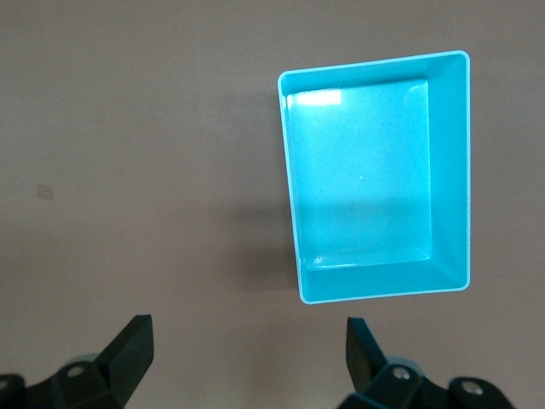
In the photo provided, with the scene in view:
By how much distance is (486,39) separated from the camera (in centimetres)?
49.3

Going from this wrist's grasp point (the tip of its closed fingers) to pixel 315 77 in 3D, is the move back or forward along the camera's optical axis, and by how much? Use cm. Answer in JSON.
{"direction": "forward", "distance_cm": 27.6}

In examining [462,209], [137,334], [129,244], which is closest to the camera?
[137,334]

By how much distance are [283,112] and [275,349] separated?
0.415 meters

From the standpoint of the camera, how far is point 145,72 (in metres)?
0.517

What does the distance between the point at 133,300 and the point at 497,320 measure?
0.642m

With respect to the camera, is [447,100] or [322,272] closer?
[447,100]

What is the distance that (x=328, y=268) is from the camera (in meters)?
0.561

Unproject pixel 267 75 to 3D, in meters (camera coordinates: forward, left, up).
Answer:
(0.512, 0.011, 0.203)

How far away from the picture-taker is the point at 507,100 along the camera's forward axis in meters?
0.507

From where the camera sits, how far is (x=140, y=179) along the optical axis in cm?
54.7

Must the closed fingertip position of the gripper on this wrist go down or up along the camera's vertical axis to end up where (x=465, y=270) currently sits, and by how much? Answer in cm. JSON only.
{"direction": "down", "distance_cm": 3.0}

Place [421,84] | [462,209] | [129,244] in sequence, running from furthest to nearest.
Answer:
[129,244], [421,84], [462,209]

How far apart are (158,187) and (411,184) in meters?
0.416

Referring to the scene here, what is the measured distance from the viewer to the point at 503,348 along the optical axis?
57.8cm

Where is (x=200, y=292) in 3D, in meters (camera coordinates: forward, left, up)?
(0.578, 0.130, -0.152)

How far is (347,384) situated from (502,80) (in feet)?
1.881

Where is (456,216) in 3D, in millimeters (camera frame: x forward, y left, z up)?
(466, -259, -16)

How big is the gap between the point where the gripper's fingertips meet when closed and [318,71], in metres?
0.347

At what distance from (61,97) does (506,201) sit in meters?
0.742

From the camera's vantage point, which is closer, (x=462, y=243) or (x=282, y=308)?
(x=462, y=243)

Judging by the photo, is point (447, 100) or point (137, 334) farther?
point (447, 100)

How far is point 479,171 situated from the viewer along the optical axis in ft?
1.728

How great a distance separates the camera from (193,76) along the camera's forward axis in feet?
1.694

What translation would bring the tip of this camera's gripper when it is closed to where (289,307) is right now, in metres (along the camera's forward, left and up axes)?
(0.414, -0.038, -0.118)

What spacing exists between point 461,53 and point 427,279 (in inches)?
12.36

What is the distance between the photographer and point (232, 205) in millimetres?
550
